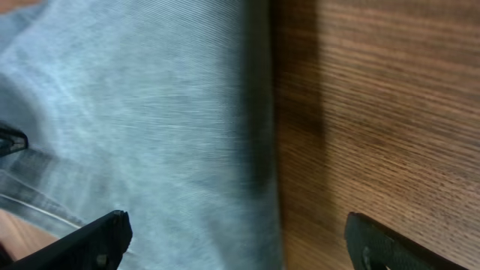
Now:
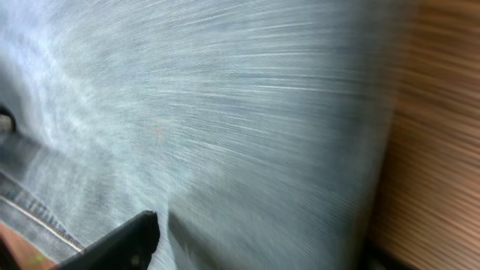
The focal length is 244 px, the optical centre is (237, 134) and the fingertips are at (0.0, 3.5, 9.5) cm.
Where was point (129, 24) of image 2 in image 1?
[115, 58]
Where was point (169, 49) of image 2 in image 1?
[143, 72]
